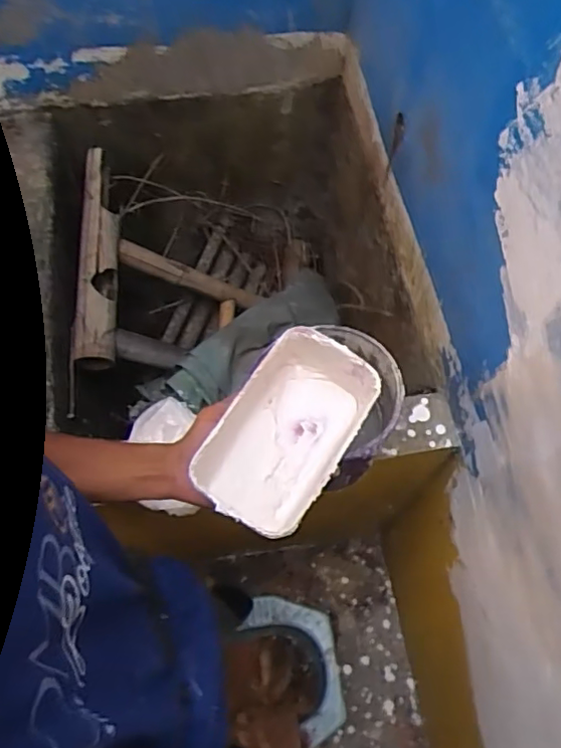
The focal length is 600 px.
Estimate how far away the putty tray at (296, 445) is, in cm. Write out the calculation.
Edges: (347, 347), (228, 517)
Physical size ≈ 20.0 cm
Apparent size = sqrt((347 - 228)^2 + (517 - 347)^2) = 208 px
Distance = focal length * physical size / apparent size = 600 * 20.0 / 208 = 57.7 cm
